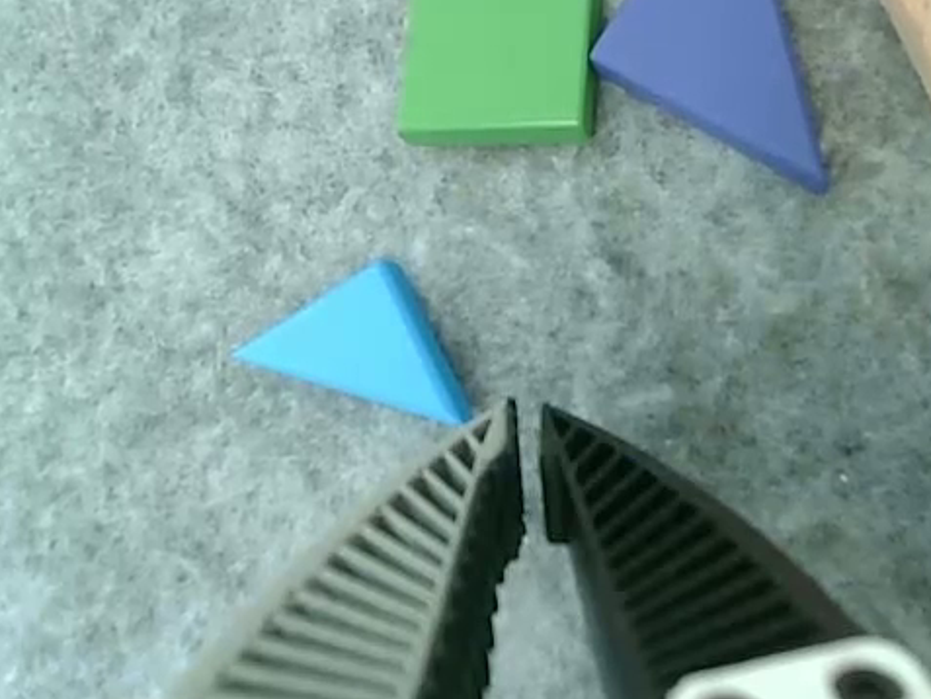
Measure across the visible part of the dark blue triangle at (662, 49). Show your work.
Physical size: about 3.3 cm
Edges: (596, 69), (784, 14)
Apparent size = sqrt((784 - 596)^2 + (69 - 14)^2) = 196 px
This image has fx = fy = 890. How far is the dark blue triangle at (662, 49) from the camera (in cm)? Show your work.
Distance from the camera = focal length * physical size / apparent size = 890 * 3.3 / 196 = 15.0 cm
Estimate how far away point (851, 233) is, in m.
0.15
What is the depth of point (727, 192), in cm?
15.3
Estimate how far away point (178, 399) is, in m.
0.16
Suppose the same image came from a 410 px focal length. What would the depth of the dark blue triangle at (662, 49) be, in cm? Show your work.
Distance from the camera = focal length * physical size / apparent size = 410 * 3.3 / 196 = 6.9 cm
